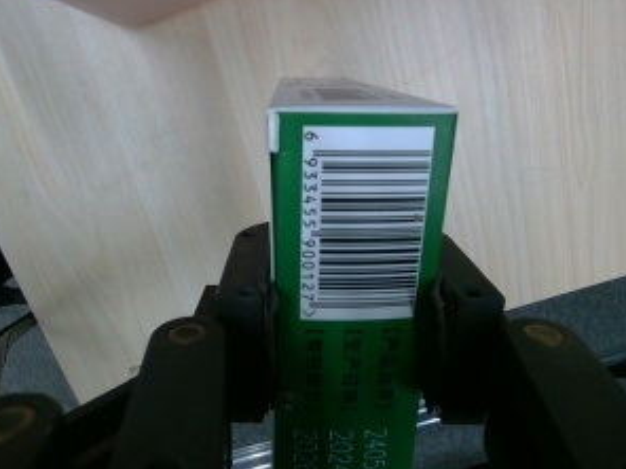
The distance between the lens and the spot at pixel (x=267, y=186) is 32.9 centimeters.
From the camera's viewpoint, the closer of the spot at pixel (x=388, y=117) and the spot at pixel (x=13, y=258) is the spot at pixel (x=388, y=117).
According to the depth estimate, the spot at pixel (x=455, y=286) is 8.0 centimeters from the camera.
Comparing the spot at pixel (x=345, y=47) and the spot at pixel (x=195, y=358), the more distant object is the spot at pixel (x=345, y=47).
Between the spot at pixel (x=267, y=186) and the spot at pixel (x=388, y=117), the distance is 26.1 centimeters.
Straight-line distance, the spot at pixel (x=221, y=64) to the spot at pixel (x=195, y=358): 27.2 centimeters.
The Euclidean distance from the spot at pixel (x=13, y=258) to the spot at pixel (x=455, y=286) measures 34.2 centimeters.
